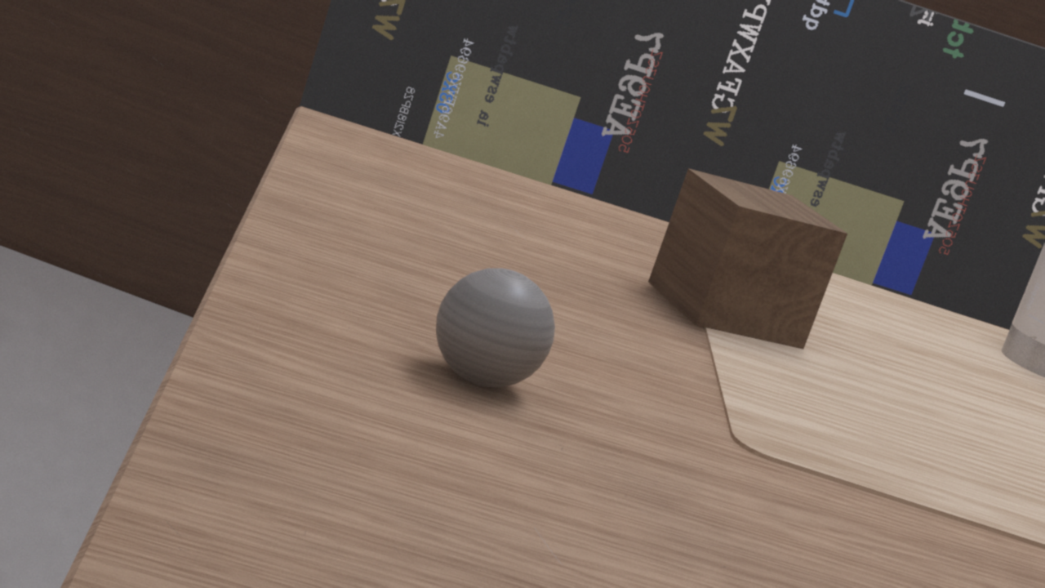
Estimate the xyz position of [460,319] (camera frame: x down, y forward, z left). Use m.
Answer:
(0.008, 0.637, 0.020)

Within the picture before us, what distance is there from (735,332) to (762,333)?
0.52 inches

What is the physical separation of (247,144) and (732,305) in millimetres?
2714

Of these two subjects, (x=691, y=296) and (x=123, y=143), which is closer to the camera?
(x=691, y=296)

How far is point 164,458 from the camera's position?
0.51m

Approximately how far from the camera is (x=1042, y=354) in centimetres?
94.9

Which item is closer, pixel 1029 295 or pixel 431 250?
pixel 431 250

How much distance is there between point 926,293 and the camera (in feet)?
4.63

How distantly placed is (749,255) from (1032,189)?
2.087ft

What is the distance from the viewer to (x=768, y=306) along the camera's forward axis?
2.729 ft

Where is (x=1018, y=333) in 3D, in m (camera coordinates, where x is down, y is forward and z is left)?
(0.019, 0.961, -0.244)

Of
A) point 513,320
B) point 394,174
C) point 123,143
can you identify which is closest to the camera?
point 513,320

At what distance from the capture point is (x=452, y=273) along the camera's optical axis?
784 mm

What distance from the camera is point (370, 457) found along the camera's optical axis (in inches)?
22.00

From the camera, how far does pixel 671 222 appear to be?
862 millimetres

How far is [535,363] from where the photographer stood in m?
0.64

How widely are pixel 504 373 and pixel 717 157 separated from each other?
765 millimetres
